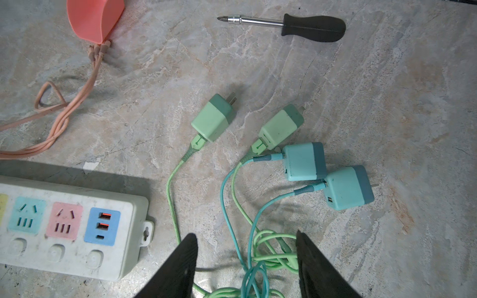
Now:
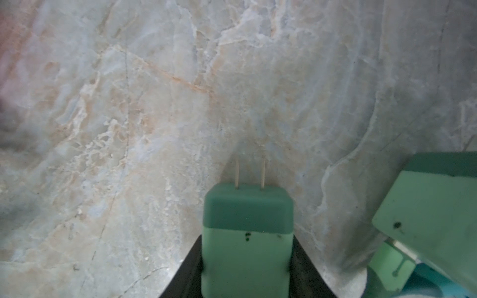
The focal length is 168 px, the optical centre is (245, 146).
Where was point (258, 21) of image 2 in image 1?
[237, 48]
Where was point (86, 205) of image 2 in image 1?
[140, 99]
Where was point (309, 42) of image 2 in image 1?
[255, 62]
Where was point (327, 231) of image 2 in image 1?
[241, 137]
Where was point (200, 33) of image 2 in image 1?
[213, 45]
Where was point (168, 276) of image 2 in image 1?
[168, 139]
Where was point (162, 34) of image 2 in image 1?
[196, 40]
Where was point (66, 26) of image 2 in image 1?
[156, 23]
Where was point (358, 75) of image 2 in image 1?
[270, 80]
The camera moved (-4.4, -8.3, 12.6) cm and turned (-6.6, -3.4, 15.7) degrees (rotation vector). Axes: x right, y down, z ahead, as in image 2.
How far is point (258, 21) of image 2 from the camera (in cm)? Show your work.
Match in image 1: (237, 48)
Lens distortion: small, but non-square pixels can throw off triangulation
Estimated depth: about 10.1 cm
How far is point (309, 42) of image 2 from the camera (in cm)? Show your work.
Match in image 1: (255, 62)
Lens distortion: small, but non-square pixels can throw off triangulation
Estimated depth: about 9.9 cm
